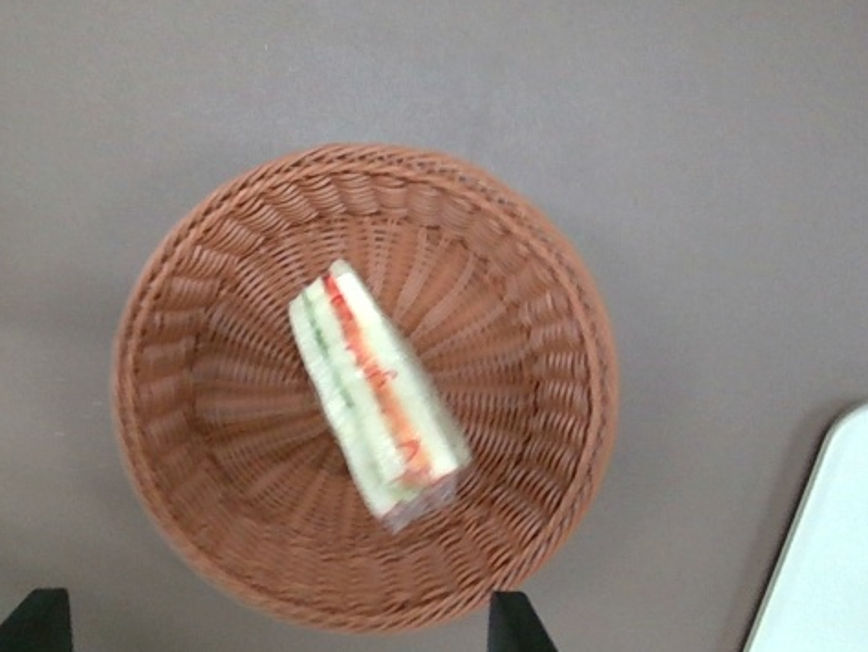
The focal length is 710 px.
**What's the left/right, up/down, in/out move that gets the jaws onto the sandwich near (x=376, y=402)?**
1.3 inches to the right, 0.2 inches up and 8.0 inches forward to reach the sandwich near (x=376, y=402).

